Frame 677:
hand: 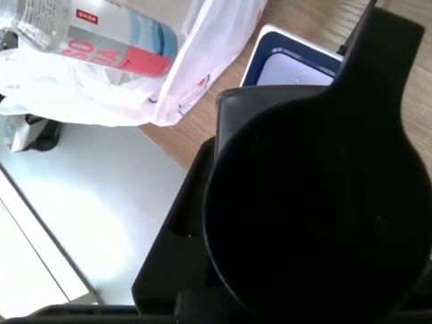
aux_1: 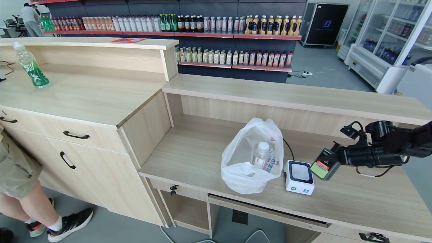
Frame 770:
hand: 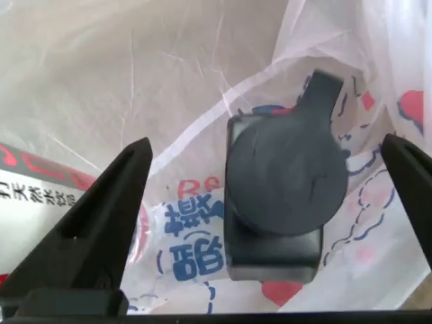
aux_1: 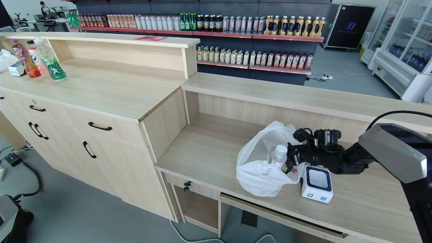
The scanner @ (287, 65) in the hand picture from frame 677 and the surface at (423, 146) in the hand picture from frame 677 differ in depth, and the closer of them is the surface at (423, 146) in the hand picture from frame 677.
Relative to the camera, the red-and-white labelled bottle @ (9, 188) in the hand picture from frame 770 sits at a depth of 7.8 centimetres.
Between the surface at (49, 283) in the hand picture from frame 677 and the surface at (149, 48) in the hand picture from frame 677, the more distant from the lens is the surface at (49, 283) in the hand picture from frame 677.
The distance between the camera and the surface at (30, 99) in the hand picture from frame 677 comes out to 26.5 centimetres.
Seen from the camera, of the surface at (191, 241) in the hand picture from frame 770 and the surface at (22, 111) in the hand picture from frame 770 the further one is the surface at (22, 111) in the hand picture from frame 770.
